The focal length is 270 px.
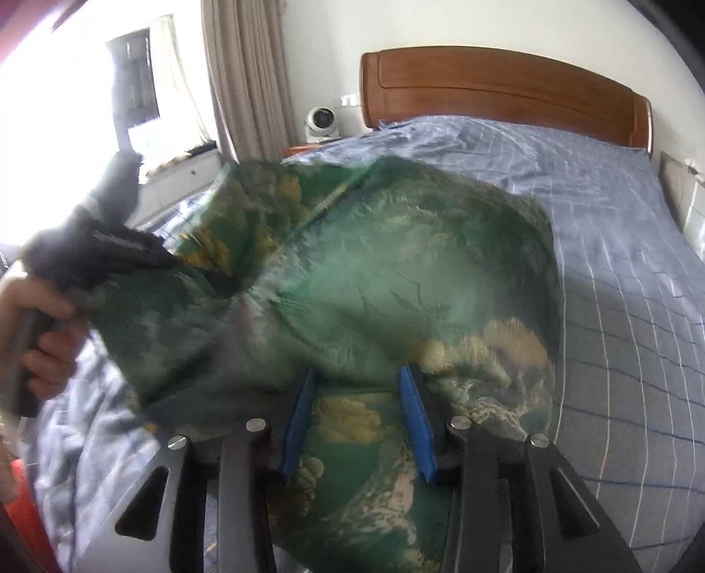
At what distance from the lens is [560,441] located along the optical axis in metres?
0.126

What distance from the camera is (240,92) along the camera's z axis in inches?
55.85

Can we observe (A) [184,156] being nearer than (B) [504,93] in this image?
No

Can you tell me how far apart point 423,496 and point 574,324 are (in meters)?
0.237

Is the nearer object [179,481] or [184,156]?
[179,481]

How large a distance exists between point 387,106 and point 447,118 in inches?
20.57

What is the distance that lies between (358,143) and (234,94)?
1.336 m

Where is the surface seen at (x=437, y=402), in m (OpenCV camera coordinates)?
(0.028, 0.034, 0.086)

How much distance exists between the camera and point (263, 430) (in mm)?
71

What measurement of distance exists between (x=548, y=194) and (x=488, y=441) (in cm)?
72.0

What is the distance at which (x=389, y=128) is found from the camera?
4.085 ft

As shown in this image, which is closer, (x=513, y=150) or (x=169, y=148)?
(x=513, y=150)

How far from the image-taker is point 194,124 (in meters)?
1.715

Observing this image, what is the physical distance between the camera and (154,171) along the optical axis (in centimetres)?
129.7

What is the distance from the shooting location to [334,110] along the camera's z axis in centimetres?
170.8

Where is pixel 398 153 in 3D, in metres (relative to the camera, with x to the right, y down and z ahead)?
(0.147, -0.518, 0.828)

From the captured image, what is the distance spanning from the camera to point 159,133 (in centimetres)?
154.3

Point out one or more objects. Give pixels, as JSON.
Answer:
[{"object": "blue checked bed", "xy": [617, 247]}]
